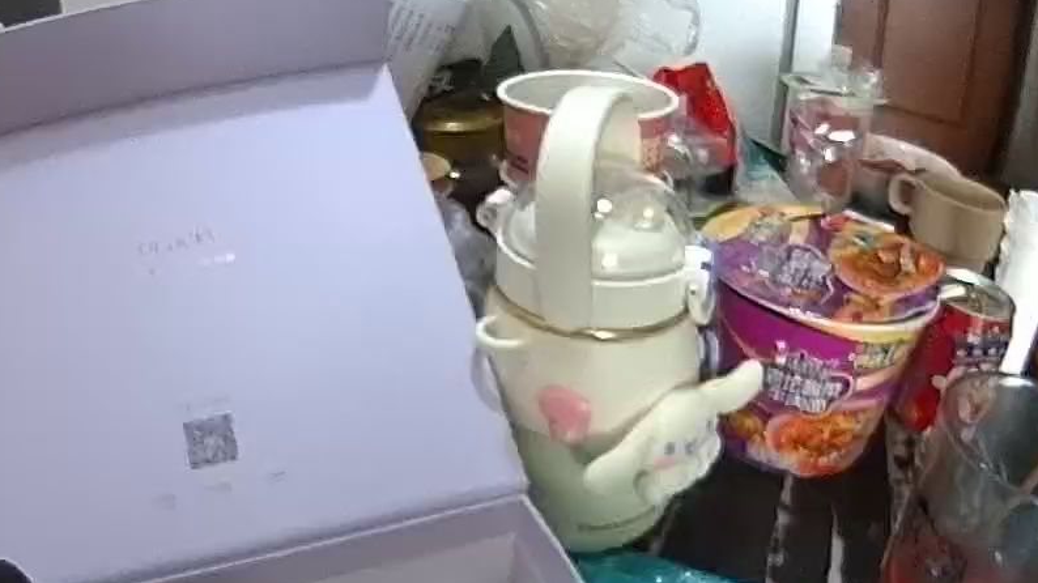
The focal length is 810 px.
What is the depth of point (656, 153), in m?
0.330
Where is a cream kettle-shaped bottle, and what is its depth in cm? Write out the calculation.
Pixel: (599, 305)
Opposite edges: (493, 368), (706, 265)
Size in pixels = sqrt((706 - 493)^2 + (368 - 265)^2) = 237 px
Actual size: about 9.0 cm
Distance from the camera = focal length * actual size / size in pixels = 810 * 9.0 / 237 = 30.8 cm
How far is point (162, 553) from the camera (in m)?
0.268
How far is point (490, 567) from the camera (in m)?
0.314
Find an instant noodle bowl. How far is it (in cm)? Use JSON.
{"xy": [832, 375], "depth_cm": 35.2}
